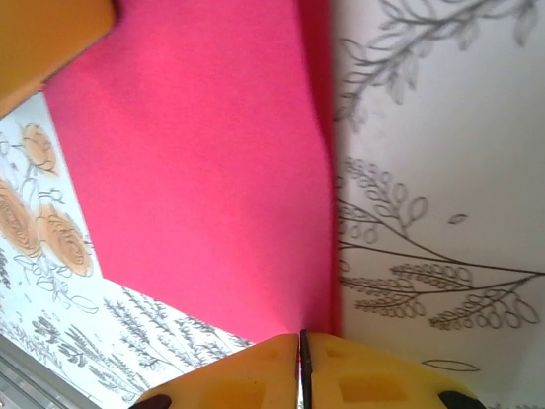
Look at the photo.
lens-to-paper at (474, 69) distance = 5.5cm
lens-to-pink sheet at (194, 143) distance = 8.8cm
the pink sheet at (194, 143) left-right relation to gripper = left
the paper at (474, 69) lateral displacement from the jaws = right by 2.4cm
